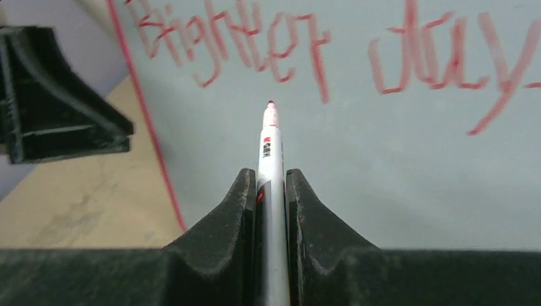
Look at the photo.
Prompt: Let me know the depth of the spot at pixel column 471, row 192. In cm, please. No need to be exact. Return JSON.
Response: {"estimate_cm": 23}

Prompt: Let me know the depth of the spot at pixel column 499, row 141. In cm, please. No need to be exact. Return JSON.
Response: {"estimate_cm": 21}

Prompt: Let me know the depth of the spot at pixel column 220, row 17. In cm, please. No need to be exact. Return JSON.
Response: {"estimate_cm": 28}

Prompt: Let me know the depth of the spot at pixel column 486, row 237. In cm, please. No need to be exact. Return JSON.
Response: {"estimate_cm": 24}

Prompt: Let me know the depth of the spot at pixel column 534, row 80. In cm, please. No need to be exact. Return JSON.
Response: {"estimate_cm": 19}

Prompt: Let me know the depth of the spot at pixel column 194, row 177. In cm, please. No need to be exact. Return JSON.
Response: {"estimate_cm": 39}

